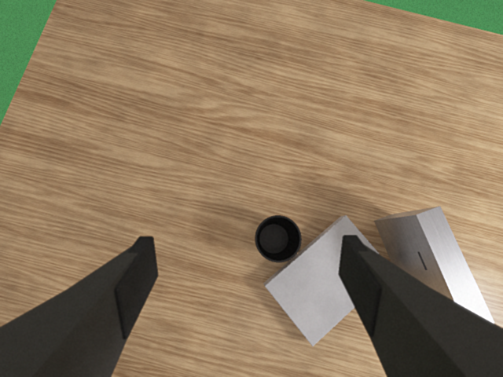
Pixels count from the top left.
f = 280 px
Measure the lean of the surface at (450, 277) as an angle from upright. 90°
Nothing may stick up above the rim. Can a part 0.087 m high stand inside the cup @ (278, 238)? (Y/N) N
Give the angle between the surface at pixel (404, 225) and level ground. 90°
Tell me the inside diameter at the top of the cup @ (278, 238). 0.052 m
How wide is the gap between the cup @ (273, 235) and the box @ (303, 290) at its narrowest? 0.012 m
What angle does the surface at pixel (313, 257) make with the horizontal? 0°
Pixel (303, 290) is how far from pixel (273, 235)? 0.081 m
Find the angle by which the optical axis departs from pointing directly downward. 10°
